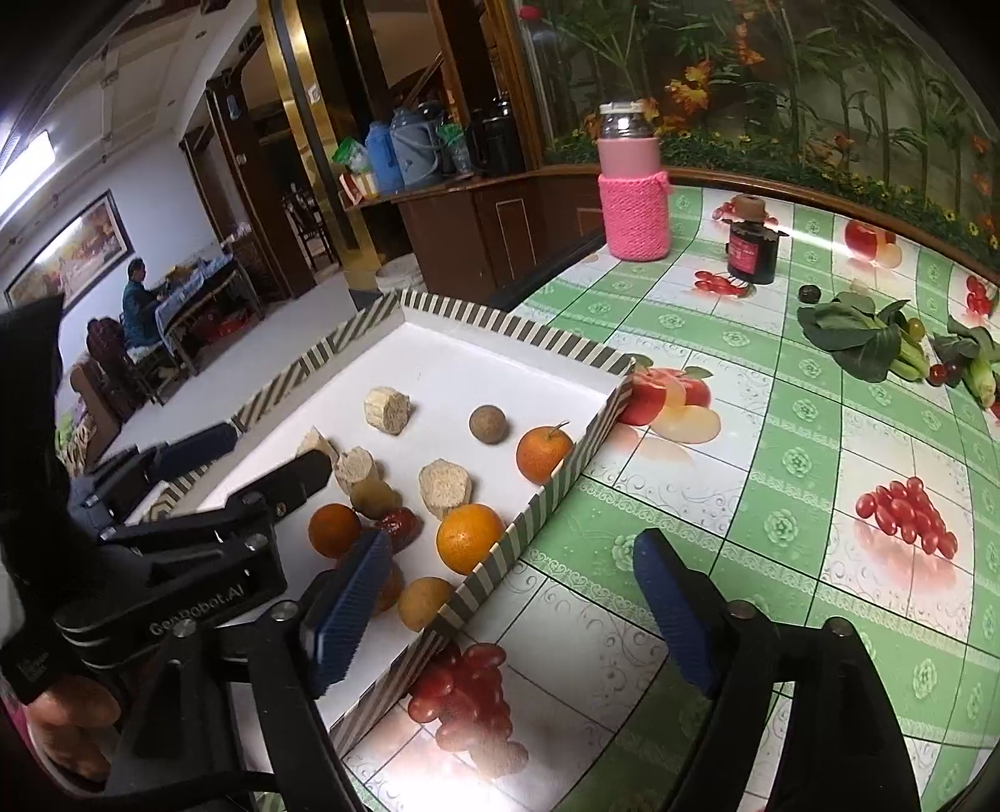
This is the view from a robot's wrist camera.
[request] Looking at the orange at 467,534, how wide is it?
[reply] 25 millimeters, roughly.
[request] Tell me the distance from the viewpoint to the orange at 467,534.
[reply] It's about 162 millimeters away.
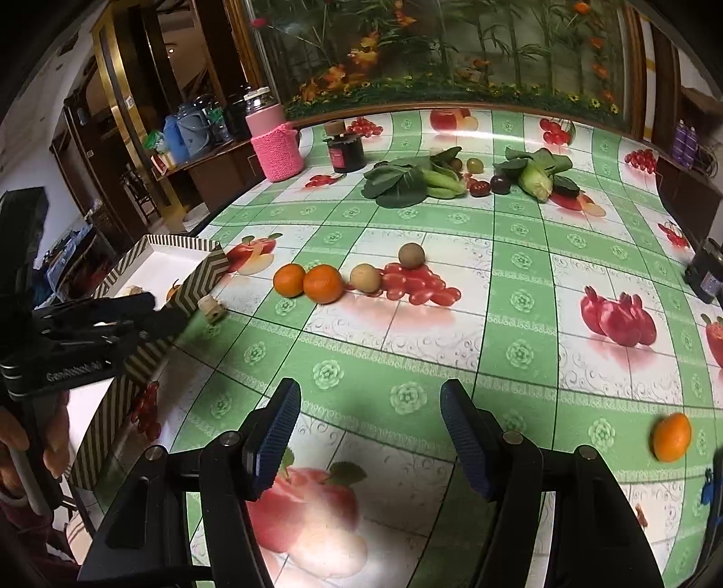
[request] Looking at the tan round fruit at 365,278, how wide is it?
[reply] 25 millimeters, roughly.
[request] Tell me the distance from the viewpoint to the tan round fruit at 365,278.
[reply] It's about 214 millimeters away.
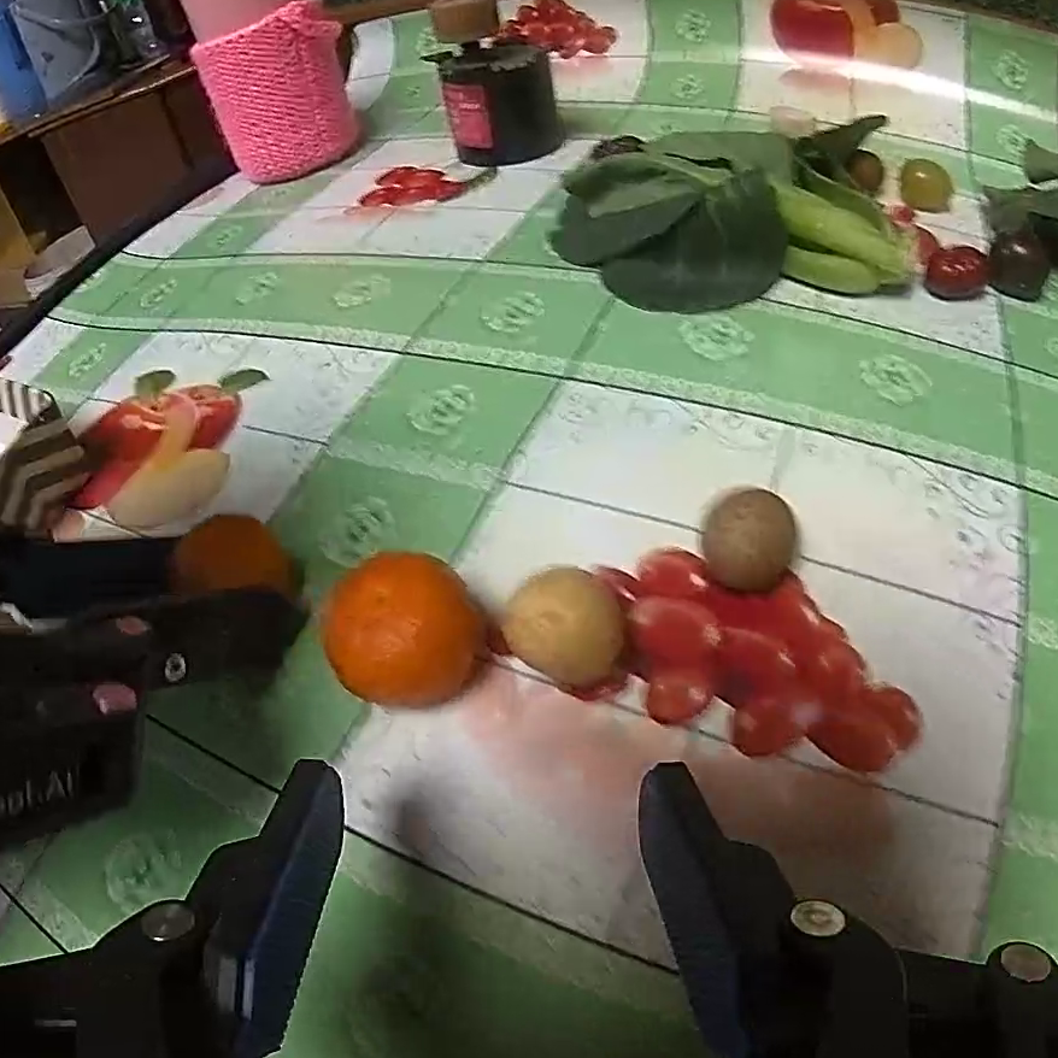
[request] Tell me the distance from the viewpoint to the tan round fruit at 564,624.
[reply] It's about 140 millimeters away.
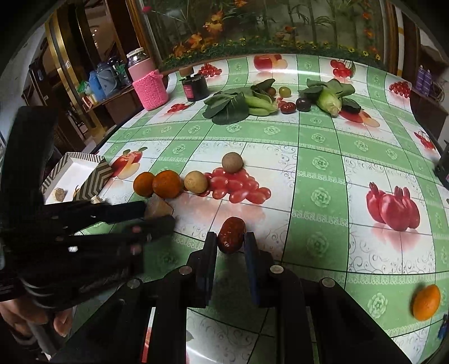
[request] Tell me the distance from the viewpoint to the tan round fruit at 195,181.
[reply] It's about 168 millimeters away.
